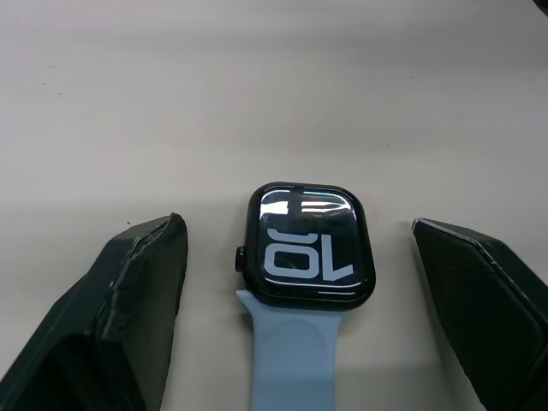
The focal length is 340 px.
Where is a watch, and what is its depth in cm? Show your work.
Location: (305, 257)
Edge pixels: (238, 296), (368, 296)
Span in pixels = 368 − 238 = 130 px
True span ≈ 3.4 cm
Depth = focal length × true span ÷ span in pixels = 340 × 3.4 ÷ 130 = 8.9 cm
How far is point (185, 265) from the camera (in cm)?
9.9
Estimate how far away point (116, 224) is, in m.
0.104
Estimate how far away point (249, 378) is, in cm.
8.4
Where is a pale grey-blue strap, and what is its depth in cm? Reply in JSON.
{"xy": [295, 340], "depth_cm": 8.5}
